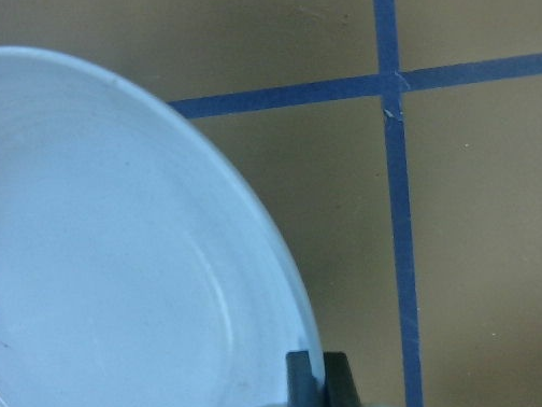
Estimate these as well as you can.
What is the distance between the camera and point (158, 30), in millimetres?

Roughly 246 mm.

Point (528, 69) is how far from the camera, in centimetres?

Approximately 23.8 cm.

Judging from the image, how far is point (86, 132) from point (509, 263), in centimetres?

Roughly 21.7 cm in a straight line.

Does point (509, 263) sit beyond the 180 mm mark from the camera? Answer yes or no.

Yes

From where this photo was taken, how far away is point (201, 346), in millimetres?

About 183 mm from the camera.

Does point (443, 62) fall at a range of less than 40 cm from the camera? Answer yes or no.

Yes

